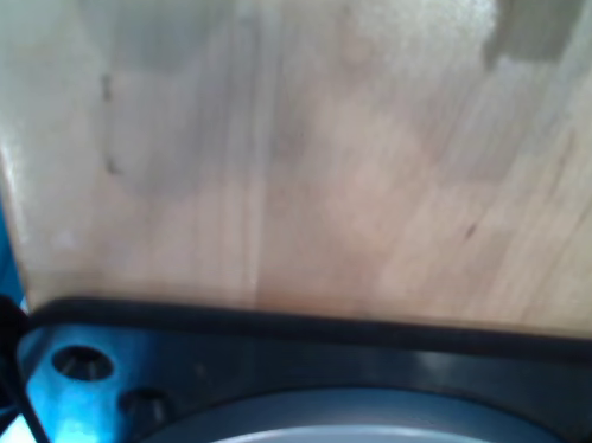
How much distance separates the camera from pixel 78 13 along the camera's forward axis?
9.1cm

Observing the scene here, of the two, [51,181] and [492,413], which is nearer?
[51,181]

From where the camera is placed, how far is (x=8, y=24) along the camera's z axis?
3.63 inches

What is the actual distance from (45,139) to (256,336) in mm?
49

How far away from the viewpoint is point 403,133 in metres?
0.101

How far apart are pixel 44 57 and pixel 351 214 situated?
49 mm

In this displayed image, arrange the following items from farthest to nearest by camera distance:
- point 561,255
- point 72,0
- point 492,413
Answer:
point 492,413 > point 561,255 > point 72,0

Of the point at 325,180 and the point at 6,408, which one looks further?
the point at 6,408

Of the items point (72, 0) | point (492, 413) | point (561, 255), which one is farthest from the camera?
point (492, 413)

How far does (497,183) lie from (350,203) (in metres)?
0.022

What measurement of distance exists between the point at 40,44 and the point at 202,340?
5.7 cm

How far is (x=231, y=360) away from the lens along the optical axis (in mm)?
131

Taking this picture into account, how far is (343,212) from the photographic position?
0.367 feet

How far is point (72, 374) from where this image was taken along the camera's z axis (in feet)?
0.441

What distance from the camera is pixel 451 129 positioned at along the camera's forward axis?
0.331ft

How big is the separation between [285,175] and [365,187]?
1.2 cm

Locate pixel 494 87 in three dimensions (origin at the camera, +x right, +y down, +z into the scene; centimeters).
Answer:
(2.6, -1.8, 9.6)

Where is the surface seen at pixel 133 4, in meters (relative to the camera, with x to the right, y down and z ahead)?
(-0.020, -0.027, 0.090)

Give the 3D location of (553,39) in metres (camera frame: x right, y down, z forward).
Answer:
(0.032, -0.022, 0.092)

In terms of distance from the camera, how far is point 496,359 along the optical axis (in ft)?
0.424

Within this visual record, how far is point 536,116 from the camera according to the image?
99 millimetres

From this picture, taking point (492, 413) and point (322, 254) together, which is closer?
point (322, 254)

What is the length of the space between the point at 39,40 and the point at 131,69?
1.2 cm
